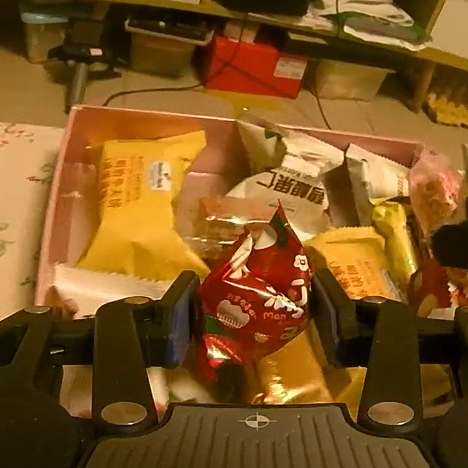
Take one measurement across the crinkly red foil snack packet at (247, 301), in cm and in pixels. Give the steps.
Physical size ≈ 3.1 cm
Opposite edges: (219, 262), (280, 349)
Size in the image = √((280 - 219)² + (349 - 262)²) = 106 px
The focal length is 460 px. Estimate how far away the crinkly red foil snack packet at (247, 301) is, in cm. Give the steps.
Distance = focal length × physical size / size in the image = 460 × 3.1 / 106 = 13.5 cm
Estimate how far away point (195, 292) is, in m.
0.123
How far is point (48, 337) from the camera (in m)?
0.081
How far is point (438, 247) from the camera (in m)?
0.192
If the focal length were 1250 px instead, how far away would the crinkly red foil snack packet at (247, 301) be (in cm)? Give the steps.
Distance = focal length × physical size / size in the image = 1250 × 3.1 / 106 = 36.6 cm
